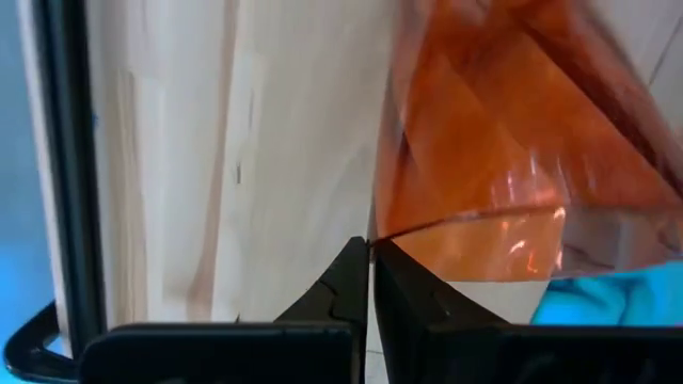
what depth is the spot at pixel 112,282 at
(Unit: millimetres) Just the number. 295
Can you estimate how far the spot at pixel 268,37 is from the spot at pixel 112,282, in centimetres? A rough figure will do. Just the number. 24
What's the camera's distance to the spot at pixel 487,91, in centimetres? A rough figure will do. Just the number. 18
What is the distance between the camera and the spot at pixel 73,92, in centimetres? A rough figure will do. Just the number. 23
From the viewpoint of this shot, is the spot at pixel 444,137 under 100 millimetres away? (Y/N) N
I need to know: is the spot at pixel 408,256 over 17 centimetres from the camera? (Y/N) N
